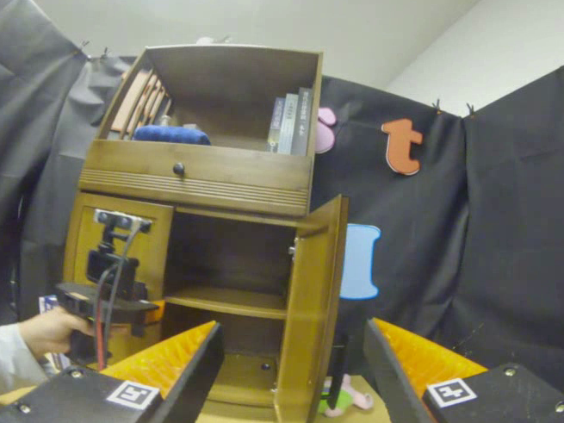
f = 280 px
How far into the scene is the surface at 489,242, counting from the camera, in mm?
798 mm
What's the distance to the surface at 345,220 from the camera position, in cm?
28.3 cm
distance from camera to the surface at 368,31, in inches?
66.2 in
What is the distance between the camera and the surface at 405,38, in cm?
166.3 cm
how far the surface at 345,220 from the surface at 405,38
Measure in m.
2.319 m
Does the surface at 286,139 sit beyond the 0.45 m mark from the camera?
yep
